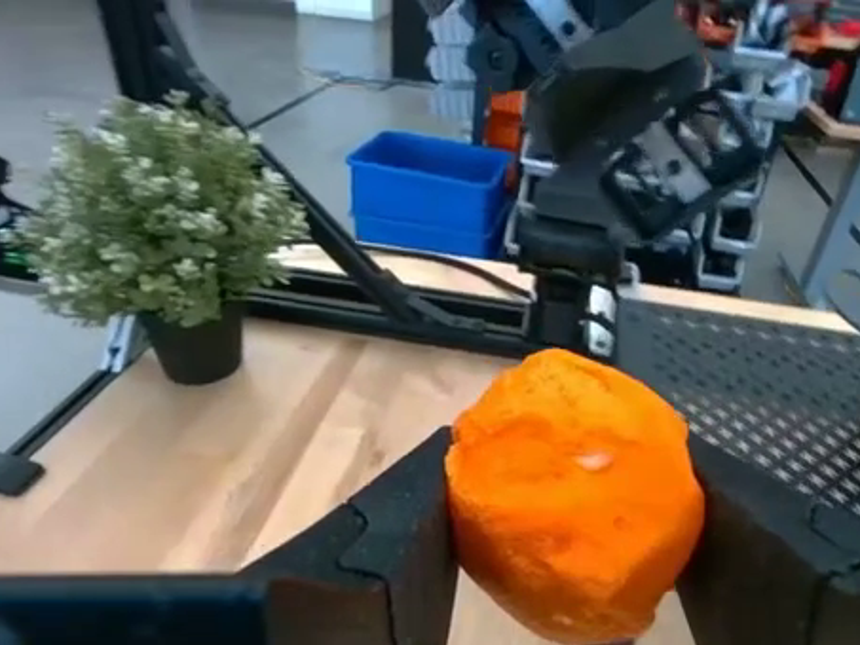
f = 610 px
**Question:** To centre the plant in the frame, would a right or left pan of the camera help?
**Answer:** Left.

**Question:** Reading the image from left to right, which do you come to first, the plant or the orange toy fruit at (570,473)?
**Answer:** The plant.

**Question:** For which would a laser rangefinder at the camera measure a shorter light flight time: the plant or the orange toy fruit at (570,473)?
**Answer:** The orange toy fruit.

**Question:** If a sensor reports each object's distance from the lens in meters, which reading would be lower, the plant or the orange toy fruit at (570,473)?
**Answer:** The orange toy fruit.

